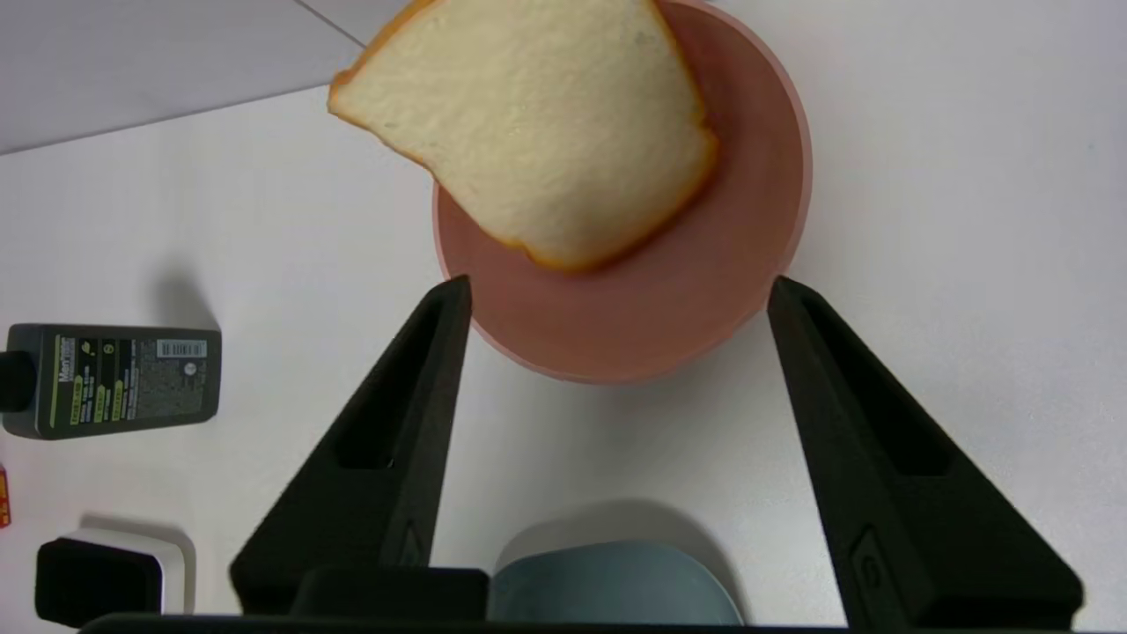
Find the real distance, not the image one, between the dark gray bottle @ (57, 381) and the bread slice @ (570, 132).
30.7 cm
